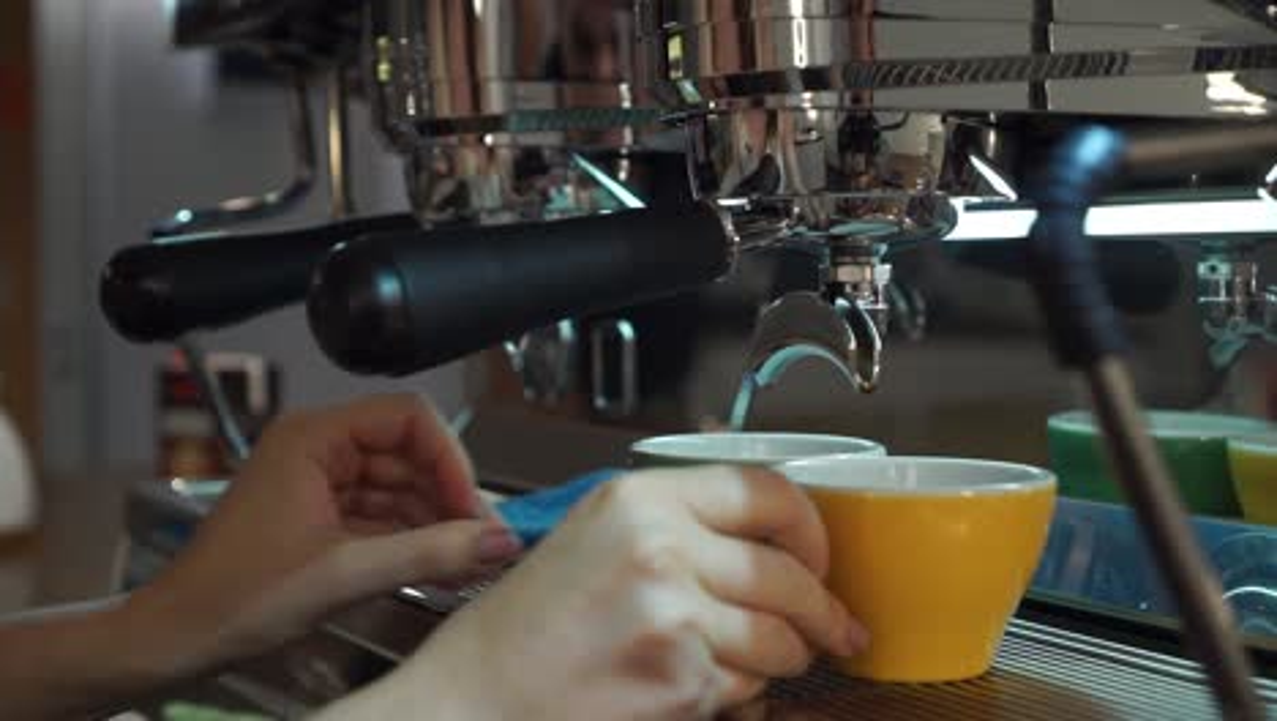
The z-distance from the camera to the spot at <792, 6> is 0.714 metres.
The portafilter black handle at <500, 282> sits 0.708 metres from the camera.
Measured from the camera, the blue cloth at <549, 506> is 0.982 metres away.
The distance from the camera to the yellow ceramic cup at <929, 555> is 0.696 metres.
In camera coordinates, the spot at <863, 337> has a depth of 0.767 metres.
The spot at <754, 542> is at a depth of 0.673 metres.
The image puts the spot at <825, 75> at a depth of 0.717 metres.
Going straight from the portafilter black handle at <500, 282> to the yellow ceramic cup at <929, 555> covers 0.150 metres.
